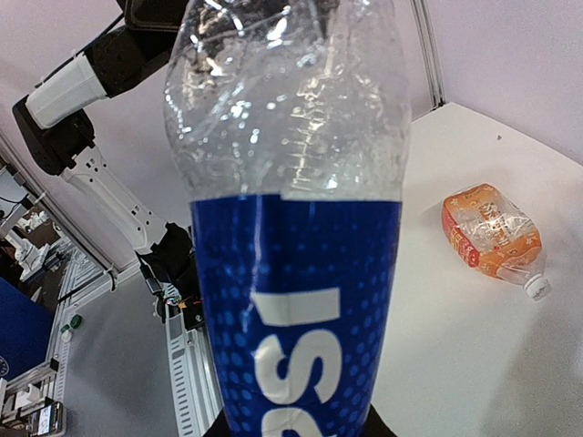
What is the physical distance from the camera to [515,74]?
0.496 meters

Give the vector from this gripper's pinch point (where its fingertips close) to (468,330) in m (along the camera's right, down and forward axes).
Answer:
(0.226, 0.094, 0.247)

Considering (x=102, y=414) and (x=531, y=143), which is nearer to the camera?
(x=102, y=414)

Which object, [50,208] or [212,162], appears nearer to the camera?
[212,162]

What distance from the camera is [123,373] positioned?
0.493m

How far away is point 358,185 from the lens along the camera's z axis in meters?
0.052

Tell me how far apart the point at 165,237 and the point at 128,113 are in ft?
0.994

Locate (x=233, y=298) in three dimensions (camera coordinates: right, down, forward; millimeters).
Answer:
(-10, 13, 49)

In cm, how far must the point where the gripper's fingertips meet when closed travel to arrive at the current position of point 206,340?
45.2

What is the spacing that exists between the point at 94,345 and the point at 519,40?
113.0 cm

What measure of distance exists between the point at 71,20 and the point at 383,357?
80.2 cm

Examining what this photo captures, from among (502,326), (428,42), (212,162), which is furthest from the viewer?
(428,42)

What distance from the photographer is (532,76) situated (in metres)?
0.454

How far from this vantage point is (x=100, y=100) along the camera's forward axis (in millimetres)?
537

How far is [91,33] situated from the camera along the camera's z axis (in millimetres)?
453

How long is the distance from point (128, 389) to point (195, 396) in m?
0.164

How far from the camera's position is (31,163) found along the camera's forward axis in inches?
20.59

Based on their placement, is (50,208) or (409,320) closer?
(409,320)

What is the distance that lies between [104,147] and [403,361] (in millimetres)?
696

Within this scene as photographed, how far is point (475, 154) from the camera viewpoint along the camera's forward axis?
0.563 metres

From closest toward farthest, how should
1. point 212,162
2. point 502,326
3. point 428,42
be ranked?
1. point 212,162
2. point 502,326
3. point 428,42

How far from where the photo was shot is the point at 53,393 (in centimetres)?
50.5

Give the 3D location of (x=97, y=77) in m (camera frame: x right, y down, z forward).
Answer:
(-0.183, -0.131, 0.231)

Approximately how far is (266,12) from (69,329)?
0.899 m

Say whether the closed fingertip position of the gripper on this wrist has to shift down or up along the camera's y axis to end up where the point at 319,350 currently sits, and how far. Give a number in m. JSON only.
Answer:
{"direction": "up", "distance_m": 0.030}

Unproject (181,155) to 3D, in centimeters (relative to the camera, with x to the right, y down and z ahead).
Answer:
(-2.1, -1.2, 5.7)

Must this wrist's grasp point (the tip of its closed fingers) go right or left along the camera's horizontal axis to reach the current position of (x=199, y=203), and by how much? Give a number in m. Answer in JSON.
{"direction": "left", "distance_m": 0.018}
